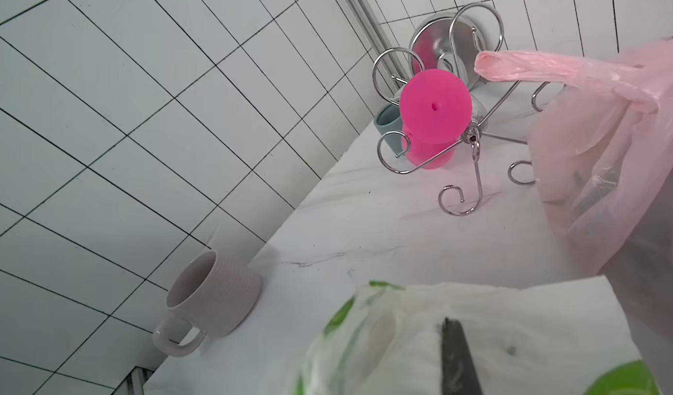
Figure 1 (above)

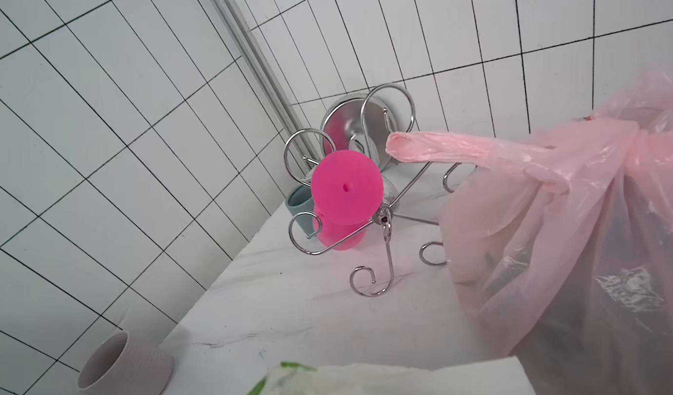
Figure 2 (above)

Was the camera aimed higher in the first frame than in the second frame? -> no
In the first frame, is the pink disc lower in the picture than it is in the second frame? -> no
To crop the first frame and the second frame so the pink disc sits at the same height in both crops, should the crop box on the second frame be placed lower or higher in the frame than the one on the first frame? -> lower
